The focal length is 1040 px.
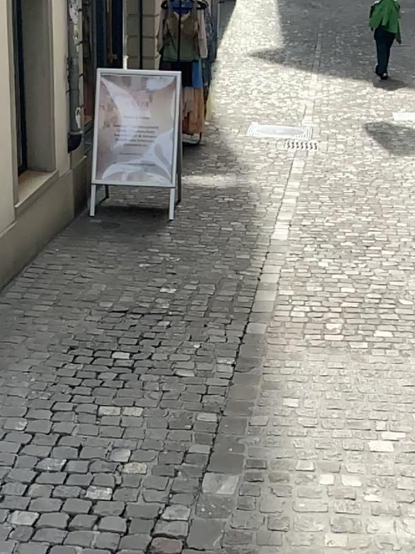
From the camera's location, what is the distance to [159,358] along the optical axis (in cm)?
493

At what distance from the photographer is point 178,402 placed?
14.6ft

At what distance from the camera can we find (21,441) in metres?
4.00

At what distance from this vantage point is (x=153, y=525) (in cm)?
343

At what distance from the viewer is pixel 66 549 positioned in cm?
326

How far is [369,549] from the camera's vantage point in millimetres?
3275

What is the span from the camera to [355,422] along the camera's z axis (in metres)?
4.25
